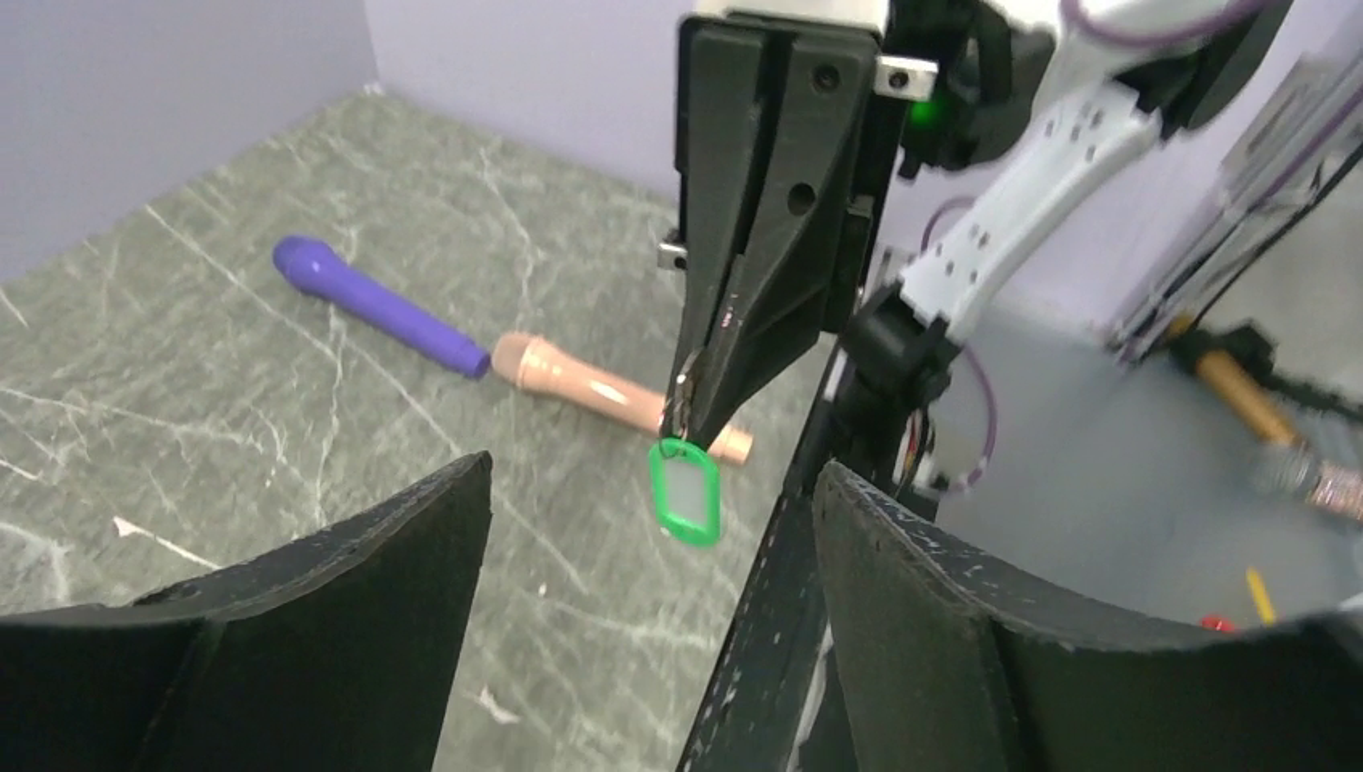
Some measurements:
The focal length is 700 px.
In which direction, left or right, would the purple handle need to slide to be horizontally centred in this wrist-camera image?
=> right
Does the green tag have a width below 3 cm? (yes/no)
=> yes
Using the green tag as the anchor, say whether the purple handle is right or left of it in the image.
=> left
which direction in depth does the purple handle travel to get to the green tag: farther from the camera or closer to it?
=> closer
